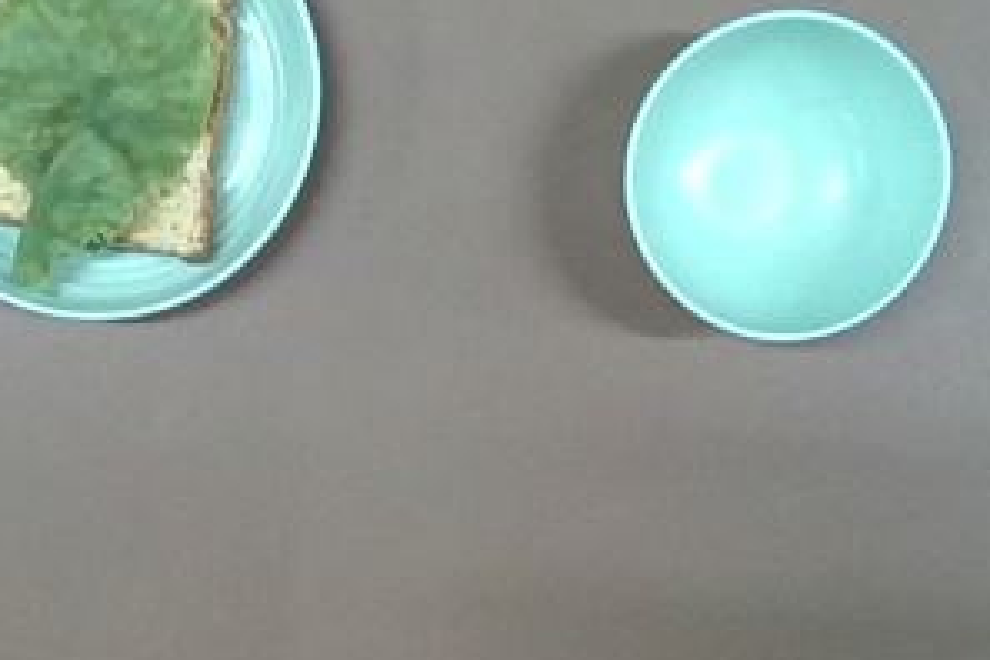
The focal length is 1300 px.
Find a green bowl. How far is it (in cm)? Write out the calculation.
Location: (791, 141)
Edge pixels: (788, 11), (788, 338)
Span in pixels = 338 − 11 = 327 px
Actual span ≈ 13.5 cm
Depth = focal length × actual span ÷ span in pixels = 1300 × 13.5 ÷ 327 = 53.7 cm
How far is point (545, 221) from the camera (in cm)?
58.9
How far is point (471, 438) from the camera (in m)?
0.600
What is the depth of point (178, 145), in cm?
55.8
